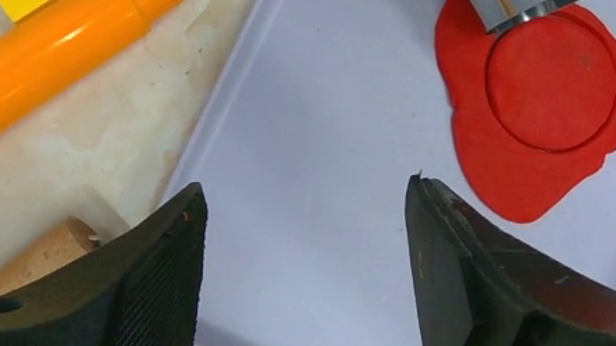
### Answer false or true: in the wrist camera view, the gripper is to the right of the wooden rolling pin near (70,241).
true

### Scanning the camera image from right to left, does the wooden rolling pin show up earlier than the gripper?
no

